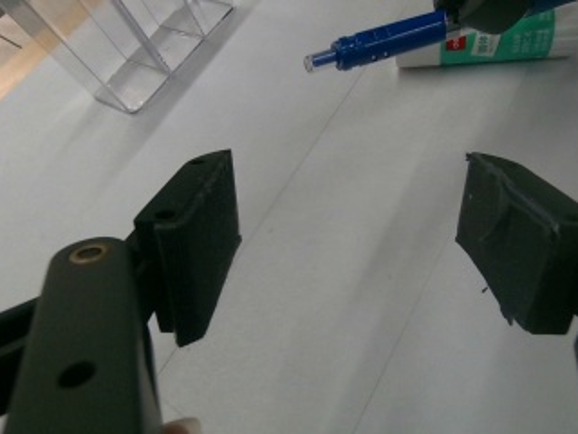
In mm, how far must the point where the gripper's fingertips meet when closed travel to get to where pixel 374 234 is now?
90

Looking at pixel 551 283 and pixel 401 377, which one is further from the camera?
pixel 401 377

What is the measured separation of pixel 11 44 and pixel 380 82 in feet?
7.109

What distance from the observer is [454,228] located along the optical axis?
179 mm

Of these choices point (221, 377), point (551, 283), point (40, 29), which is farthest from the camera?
point (40, 29)

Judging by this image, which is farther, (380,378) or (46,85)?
(46,85)

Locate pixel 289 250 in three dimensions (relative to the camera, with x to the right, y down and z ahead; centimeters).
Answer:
(0.1, 1.7, 20.2)

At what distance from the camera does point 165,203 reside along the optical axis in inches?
3.46

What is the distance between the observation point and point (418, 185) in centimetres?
19.7

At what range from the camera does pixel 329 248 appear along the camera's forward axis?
0.195 m

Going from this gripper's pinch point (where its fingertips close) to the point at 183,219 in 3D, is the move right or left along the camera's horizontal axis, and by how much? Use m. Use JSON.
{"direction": "left", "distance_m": 0.036}

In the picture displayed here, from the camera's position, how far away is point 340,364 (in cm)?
16.8

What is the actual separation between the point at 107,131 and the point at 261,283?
0.180 m

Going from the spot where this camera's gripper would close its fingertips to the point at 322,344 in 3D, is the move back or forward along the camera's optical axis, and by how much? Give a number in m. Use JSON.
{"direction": "forward", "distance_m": 0.068}

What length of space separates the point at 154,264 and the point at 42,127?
0.988 feet

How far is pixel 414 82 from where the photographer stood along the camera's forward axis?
0.228 meters

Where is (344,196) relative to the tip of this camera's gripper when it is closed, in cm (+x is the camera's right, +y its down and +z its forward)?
(1.5, -0.6, 10.0)

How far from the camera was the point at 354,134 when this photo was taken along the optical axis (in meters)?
0.224

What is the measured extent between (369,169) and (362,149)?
14mm

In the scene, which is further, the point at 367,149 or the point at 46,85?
the point at 46,85

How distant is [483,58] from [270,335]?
0.188 meters

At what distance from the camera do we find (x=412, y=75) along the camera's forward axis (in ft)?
0.759

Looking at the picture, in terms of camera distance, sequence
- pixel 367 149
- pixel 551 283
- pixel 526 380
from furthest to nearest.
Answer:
pixel 367 149 > pixel 526 380 > pixel 551 283

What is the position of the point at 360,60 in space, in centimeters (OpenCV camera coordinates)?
(2.5, -5.5, 13.5)

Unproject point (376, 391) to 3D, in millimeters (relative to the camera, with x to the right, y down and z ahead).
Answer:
(36, 72, 158)

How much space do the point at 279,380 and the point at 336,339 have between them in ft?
0.102

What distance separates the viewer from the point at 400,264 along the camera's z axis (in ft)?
0.590
